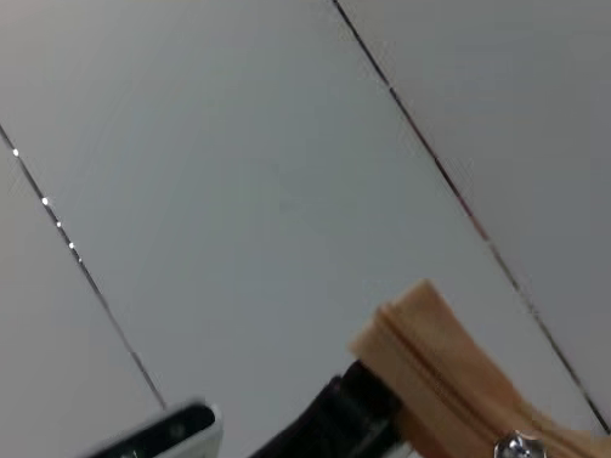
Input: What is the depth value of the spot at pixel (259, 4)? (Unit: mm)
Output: 813 millimetres, roughly.
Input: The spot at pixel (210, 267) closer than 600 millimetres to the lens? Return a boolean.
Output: False
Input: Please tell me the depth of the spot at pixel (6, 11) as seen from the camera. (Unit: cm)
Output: Its depth is about 77.2 centimetres.
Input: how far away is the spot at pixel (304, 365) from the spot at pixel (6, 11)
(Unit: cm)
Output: About 48.9 centimetres, straight-line.
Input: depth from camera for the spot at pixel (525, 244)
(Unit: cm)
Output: Roughly 81.1 centimetres.
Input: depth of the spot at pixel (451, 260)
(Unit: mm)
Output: It's about 822 millimetres away.
